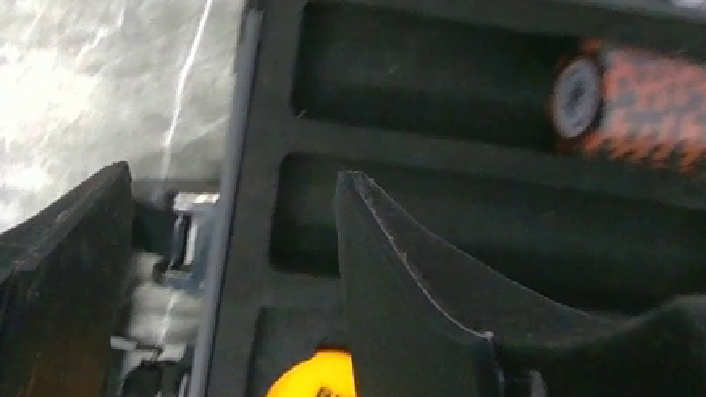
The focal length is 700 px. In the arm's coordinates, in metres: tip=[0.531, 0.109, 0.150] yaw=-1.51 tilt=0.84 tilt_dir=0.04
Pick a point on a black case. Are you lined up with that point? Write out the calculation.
Black case: at (399, 54)
Going straight down, the gripper lands at: (238, 144)
Gap right in the image ≈ 0.059 m
Gap up in the image ≈ 0.030 m
Image right, in the arm's axes = (cos(yaw), sin(yaw)) = (cos(-1.51), sin(-1.51)) = (0.061, -0.998)
Image up, in the arm's axes = (-sin(yaw), cos(yaw)) = (0.998, 0.061)
Move = gap right · image right + gap up · image up = 0.059 · (0.061, -0.998) + 0.030 · (0.998, 0.061) = (0.034, -0.057) m
New position = tip + move = (0.531, 0.109) + (0.034, -0.057) = (0.565, 0.052) m
Length of the move = √(0.034² + (-0.057)²) = 0.066 m
Lined up (within 0.02 m)? 0.066 ≥ 0.02, so no
